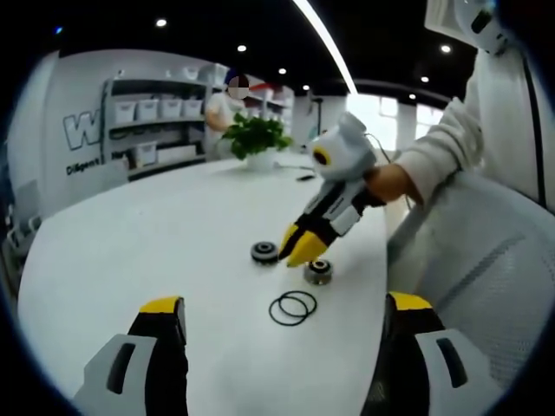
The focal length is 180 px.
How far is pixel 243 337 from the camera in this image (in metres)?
0.153

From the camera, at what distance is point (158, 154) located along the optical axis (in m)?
1.934

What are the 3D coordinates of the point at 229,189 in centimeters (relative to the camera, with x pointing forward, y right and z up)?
(62.1, -18.4, 8.2)

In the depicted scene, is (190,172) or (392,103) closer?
(190,172)

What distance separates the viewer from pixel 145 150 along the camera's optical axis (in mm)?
1703

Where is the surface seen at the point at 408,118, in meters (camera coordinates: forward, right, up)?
(3.657, 3.450, 2.579)

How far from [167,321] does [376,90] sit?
5.768 meters

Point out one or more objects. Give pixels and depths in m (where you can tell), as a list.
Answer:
- white wall (52, 165)
- storage shelves (148, 130): 1.912 m

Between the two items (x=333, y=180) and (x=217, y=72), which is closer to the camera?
(x=333, y=180)

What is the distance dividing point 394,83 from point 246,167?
4.442m

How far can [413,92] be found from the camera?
2.960 m

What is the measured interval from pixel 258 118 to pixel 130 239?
0.786m

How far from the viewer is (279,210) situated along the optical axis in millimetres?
462

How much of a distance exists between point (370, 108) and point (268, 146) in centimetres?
485.7

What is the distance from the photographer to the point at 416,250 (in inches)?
9.84

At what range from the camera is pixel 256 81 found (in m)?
3.434

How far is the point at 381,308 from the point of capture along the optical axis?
18.4 centimetres

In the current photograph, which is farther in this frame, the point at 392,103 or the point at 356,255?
the point at 392,103
